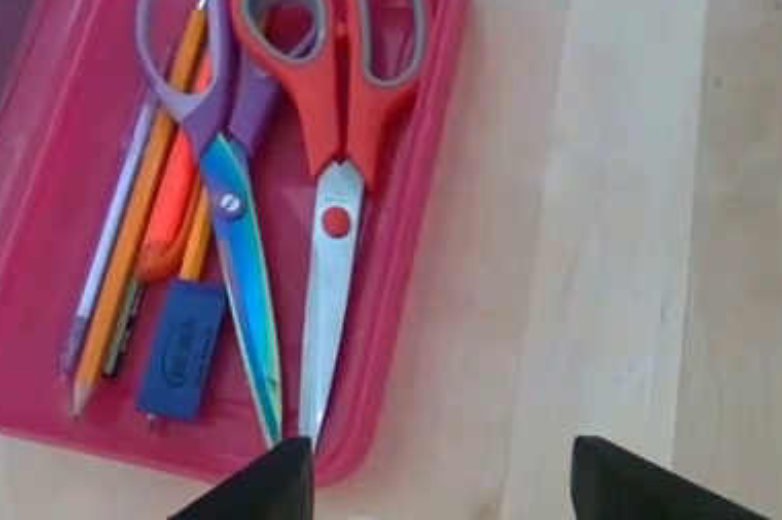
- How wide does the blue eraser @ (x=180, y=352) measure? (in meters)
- 0.02 meters.
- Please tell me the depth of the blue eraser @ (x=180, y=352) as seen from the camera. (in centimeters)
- 23 centimeters.
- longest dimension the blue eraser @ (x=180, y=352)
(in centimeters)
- 5 centimeters.
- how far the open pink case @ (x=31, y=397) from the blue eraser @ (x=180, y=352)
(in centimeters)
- 5 centimeters.
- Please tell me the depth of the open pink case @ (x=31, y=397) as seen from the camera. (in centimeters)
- 23 centimeters.
